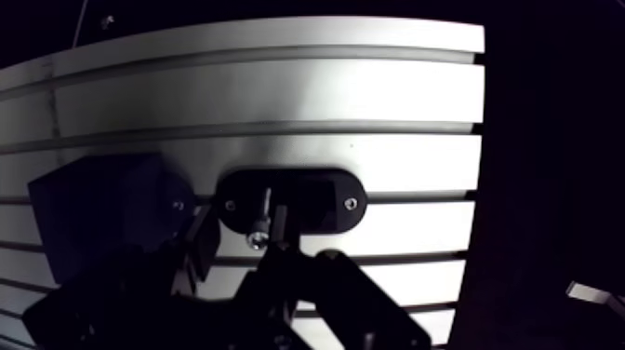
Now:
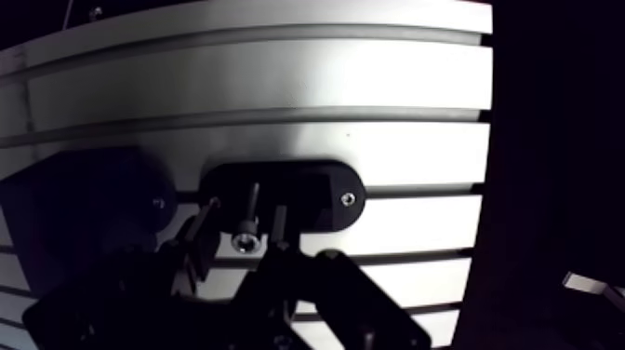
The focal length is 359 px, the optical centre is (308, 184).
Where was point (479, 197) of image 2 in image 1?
[472, 203]
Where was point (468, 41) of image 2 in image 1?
[462, 60]
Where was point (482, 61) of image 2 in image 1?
[474, 79]
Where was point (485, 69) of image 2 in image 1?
[477, 85]
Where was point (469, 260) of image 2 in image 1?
[463, 262]
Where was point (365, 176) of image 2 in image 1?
[366, 183]
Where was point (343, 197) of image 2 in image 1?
[346, 202]
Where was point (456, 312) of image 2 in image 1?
[452, 311]
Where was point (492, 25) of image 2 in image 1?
[485, 45]
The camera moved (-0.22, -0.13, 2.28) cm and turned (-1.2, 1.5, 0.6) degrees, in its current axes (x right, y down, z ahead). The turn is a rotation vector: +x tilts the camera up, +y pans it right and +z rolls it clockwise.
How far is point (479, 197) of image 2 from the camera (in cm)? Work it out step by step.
In image 1: (472, 203)
Lens distortion: too large to triangulate
Estimated depth: about 22.6 cm
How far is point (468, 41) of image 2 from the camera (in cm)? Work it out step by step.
In image 1: (462, 60)
Lens distortion: too large to triangulate
Estimated depth: about 20.1 cm
